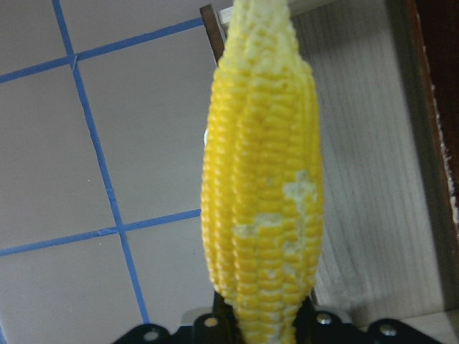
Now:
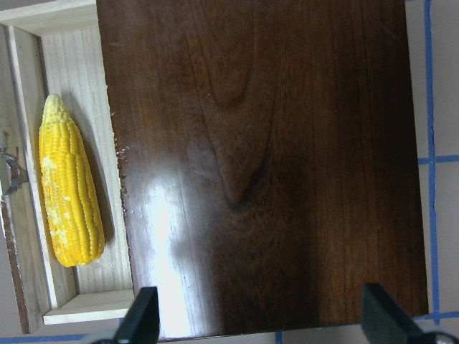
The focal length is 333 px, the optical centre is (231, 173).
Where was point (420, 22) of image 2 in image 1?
out of view
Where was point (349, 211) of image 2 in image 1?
out of view
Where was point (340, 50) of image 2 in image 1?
out of view
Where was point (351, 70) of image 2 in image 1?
out of view
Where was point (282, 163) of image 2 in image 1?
out of view
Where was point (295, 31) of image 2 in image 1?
out of view
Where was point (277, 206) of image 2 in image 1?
out of view
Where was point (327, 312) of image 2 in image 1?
out of view
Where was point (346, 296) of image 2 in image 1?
out of view
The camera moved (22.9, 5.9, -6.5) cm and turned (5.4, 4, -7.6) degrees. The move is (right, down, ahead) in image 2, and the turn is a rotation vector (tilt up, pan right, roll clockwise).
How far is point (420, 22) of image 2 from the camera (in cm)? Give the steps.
Same point in image 1: out of view, so can't triangulate
Depth: about 48.1 cm
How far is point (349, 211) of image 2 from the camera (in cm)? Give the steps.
Same point in image 1: out of view, so can't triangulate
Depth: about 29.4 cm
